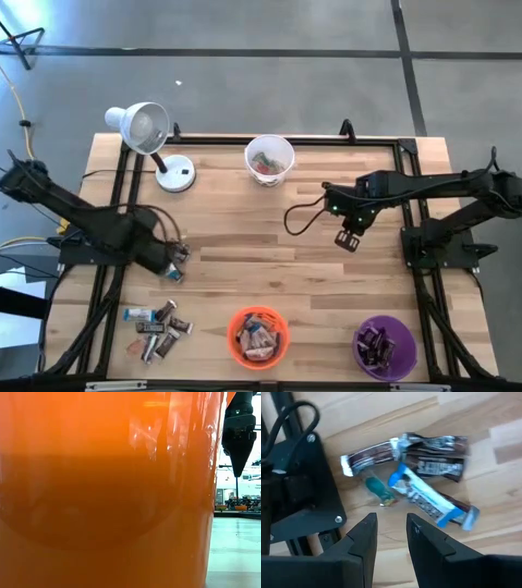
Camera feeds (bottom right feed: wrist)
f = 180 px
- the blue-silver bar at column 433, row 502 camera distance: 8.2 in
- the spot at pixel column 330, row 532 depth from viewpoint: 9.2 in
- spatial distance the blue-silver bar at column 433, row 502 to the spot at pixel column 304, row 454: 6.6 in
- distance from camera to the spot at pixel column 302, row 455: 8.3 in
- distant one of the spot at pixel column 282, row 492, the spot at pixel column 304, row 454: the spot at pixel column 304, row 454
